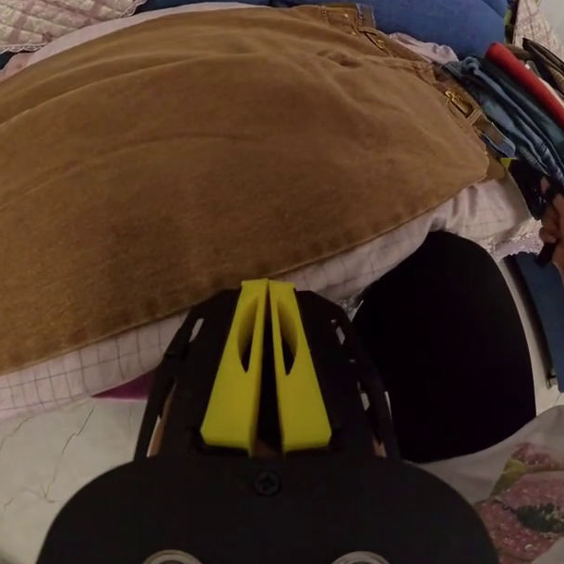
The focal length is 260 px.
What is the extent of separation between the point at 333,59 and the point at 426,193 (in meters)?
0.38

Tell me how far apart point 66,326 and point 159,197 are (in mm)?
179

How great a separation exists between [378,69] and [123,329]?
700 millimetres

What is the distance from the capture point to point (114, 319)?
23.0cm

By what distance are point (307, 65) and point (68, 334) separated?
56.2 cm

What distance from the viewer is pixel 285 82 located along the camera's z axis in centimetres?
35.2

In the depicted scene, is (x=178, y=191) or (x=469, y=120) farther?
(x=469, y=120)

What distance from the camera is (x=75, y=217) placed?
0.793 ft

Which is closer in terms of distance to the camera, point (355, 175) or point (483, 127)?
point (355, 175)

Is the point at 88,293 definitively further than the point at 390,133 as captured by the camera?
No

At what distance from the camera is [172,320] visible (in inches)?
9.73

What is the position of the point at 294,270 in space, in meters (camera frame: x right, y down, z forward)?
(0.013, -0.014, 0.288)

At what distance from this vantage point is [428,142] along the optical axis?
0.40 m

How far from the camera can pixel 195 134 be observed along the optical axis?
1.003 ft

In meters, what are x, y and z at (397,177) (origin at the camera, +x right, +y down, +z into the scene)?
(0.173, -0.156, 0.346)

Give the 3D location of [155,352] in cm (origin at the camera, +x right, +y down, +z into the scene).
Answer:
(-13.2, 7.3, 24.3)

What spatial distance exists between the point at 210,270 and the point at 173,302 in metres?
0.05

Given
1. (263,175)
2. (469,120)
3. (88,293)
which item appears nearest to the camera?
(88,293)

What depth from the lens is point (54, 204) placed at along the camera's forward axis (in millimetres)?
238

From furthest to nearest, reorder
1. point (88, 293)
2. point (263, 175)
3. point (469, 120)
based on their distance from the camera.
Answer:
point (469, 120) > point (263, 175) > point (88, 293)

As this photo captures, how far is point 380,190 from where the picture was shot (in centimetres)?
33.3

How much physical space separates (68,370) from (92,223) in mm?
169

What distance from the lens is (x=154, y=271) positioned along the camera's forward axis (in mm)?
250
